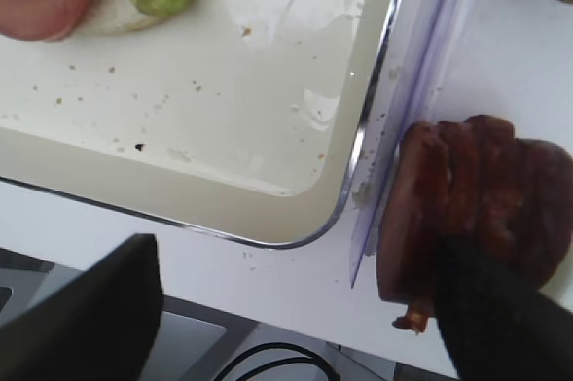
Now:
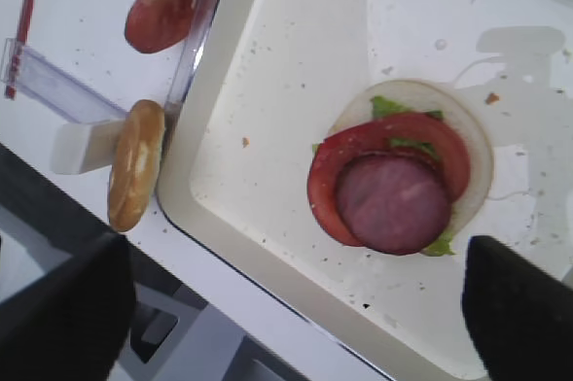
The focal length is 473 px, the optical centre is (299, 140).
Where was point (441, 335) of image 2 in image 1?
[245, 147]
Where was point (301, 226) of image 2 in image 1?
[7, 65]
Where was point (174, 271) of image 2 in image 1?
out of view
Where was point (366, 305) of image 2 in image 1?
[139, 146]
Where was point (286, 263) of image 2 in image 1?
[13, 131]
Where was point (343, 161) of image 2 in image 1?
out of view
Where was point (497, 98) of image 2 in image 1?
out of view
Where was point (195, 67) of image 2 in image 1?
out of view
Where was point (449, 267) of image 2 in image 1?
[220, 40]
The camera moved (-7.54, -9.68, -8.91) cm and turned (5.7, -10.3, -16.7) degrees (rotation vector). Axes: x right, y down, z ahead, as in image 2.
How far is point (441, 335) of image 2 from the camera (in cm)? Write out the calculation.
Match in image 1: (245, 147)
Lens distortion: small
Without the rotation = (245, 147) rotated by (-5.7, 10.3, 16.7) degrees = (323, 190)
Disparity in y = 190 - 335 = -145 px
Pixels from centre = 190 - 140 = 50 px
Depth = (focal length · move down - pixels from centre · move ahead) / disparity = (473 · (-9.68) - 50 · (-8.91)) / (-145) = (-4578.64 - (-445.5)) / (-145) = -4133.14 / (-145) = 28.5 cm
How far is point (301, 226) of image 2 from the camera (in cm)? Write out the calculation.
Match in image 1: (7, 65)
Lens distortion: small
Without the rotation = (7, 65) rotated by (-5.7, 10.3, 16.7) degrees = (140, 55)
Disparity in y = 55 - 226 = -171 px
Pixels from centre = 55 - 140 = -85 px
Depth = (focal length · move down - pixels from centre · move ahead) / disparity = (473 · (-9.68) - (-85) · (-8.91)) / (-171) = (-4578.64 - 757.35) / (-171) = -5335.99 / (-171) = 31.2 cm
